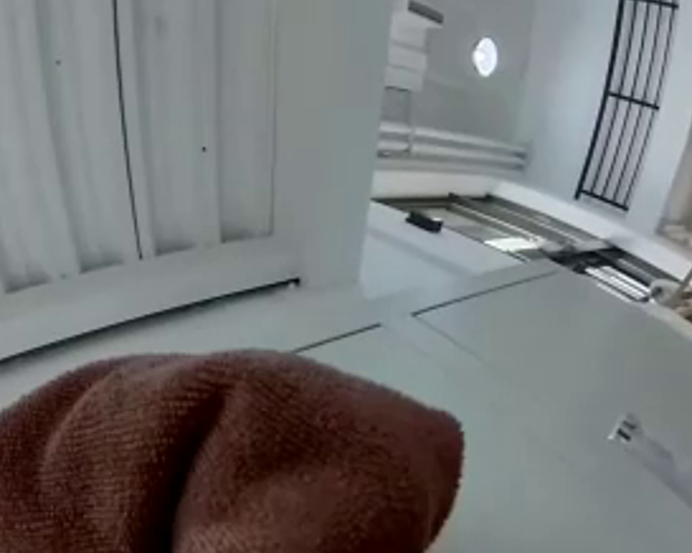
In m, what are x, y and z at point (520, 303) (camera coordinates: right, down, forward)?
(0.149, 0.017, 0.329)

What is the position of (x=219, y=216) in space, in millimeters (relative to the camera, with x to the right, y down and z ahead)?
(-418, -216, 1286)

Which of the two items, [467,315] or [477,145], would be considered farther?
[477,145]

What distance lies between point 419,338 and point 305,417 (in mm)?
192

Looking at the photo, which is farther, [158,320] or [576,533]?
[158,320]

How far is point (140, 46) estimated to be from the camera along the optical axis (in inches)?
37.41

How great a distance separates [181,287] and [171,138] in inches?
17.89

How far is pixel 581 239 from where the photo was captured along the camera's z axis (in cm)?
427.5

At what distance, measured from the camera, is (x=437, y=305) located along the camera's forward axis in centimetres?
29.5

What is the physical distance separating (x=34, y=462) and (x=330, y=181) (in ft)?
4.119

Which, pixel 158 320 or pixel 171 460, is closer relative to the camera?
pixel 171 460

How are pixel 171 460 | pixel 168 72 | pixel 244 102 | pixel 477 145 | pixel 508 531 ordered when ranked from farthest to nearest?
1. pixel 477 145
2. pixel 244 102
3. pixel 168 72
4. pixel 508 531
5. pixel 171 460

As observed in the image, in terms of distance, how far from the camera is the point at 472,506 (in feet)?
0.444

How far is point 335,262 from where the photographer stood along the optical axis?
1.375 meters

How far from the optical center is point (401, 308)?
0.932ft

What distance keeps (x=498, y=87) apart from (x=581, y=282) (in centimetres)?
556.2

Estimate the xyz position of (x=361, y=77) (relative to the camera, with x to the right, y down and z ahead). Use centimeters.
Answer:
(6.0, -59.8, 117.6)

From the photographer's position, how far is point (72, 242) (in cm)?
97.3

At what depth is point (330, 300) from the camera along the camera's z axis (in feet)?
4.238

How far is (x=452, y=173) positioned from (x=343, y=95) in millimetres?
3845

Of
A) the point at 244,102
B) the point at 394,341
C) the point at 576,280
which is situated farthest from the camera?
the point at 244,102

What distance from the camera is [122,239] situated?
1081 mm

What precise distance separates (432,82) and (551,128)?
1811 mm
